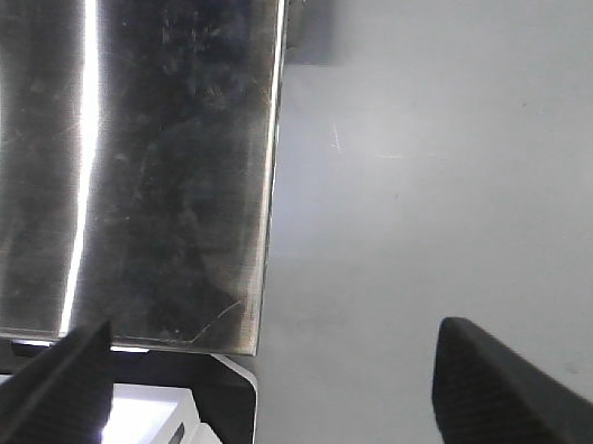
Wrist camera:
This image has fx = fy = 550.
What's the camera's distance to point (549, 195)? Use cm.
113.0
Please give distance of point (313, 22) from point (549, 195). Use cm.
57.8
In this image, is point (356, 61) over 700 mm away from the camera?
yep
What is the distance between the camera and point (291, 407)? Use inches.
43.1
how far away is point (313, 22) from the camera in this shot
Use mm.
1094
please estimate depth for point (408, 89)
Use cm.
111.4
